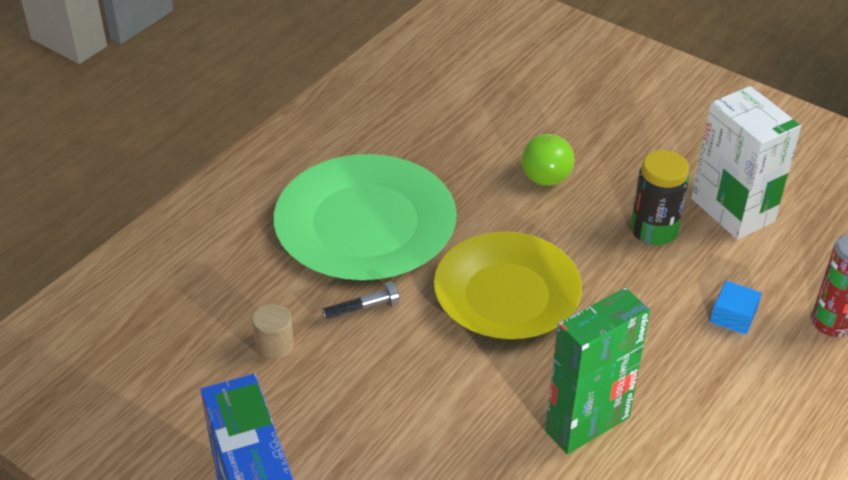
From this vantage point, how far off is the point at [389, 80]? Round it.
=> The point at [389, 80] sits about 1.9 meters away.
How far is the point at [537, 269] from me, looking through this camera? Round it.
=> That's 1.6 meters.
What depth does the camera see the jar at pixel [659, 197] at? Round it.
=> Roughly 1.6 meters from the viewpoint.
Tell me the distance between the box at pixel [596, 369] and the block at pixel [735, 307]. Round it.
=> ~0.3 meters
Tell me how far into the scene the point at [519, 174] sits, measured from the camera. Round it.
=> It's about 1.8 meters away.
Let me know the depth of the block at pixel [735, 307]. Round it.
=> The camera is 1.6 meters from the block at pixel [735, 307].
